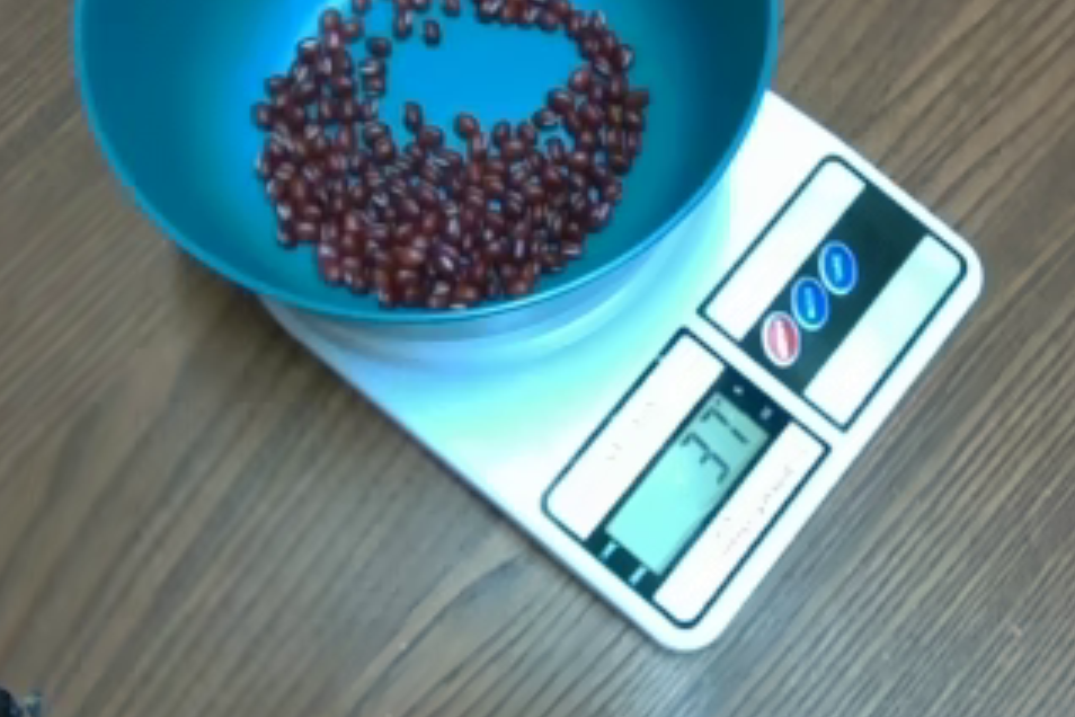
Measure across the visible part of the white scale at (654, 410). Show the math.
Actual size ≈ 14.9 cm
Edges: (479, 488), (796, 114)
Size in pixels = √((796 - 479)² + (488 - 114)²) = 490 px
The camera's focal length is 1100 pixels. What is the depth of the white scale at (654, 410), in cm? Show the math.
Distance = focal length · actual size / size in pixels = 1100 · 14.9 / 490 = 33.4 cm
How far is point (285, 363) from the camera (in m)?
0.339
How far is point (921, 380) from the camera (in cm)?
33.7
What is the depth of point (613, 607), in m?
0.317
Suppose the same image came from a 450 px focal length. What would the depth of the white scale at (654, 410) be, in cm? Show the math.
Distance = focal length · actual size / size in pixels = 450 · 14.9 / 490 = 13.7 cm
